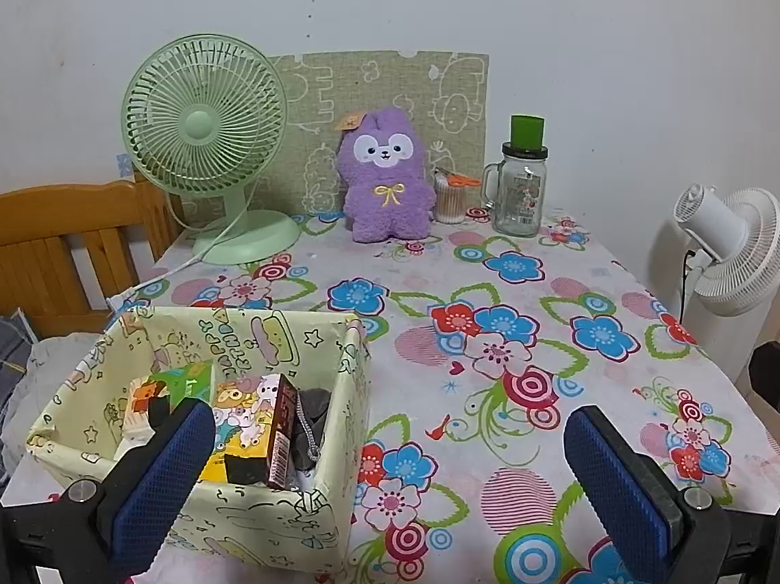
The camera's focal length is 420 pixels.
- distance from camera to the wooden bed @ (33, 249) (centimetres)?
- It's roughly 68.4 centimetres from the lens.
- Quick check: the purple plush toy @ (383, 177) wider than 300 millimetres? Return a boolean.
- False
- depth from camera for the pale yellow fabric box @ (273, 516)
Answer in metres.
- The depth is 0.172 metres.
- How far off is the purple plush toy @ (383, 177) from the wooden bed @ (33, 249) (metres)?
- Close to 0.777 metres.
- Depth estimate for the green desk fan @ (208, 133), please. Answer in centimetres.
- The green desk fan @ (208, 133) sits about 45.1 centimetres away.
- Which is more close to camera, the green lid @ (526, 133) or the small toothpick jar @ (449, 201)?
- The nearer one is the green lid.
